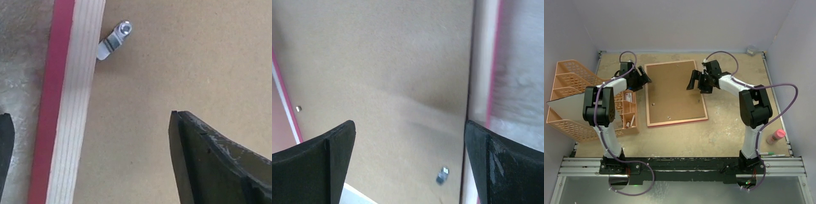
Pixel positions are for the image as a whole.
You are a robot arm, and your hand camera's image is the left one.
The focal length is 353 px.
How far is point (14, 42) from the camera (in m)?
0.152
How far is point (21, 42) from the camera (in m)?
0.154
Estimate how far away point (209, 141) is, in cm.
10.6
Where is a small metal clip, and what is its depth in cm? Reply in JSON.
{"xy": [115, 40], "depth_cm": 17.0}
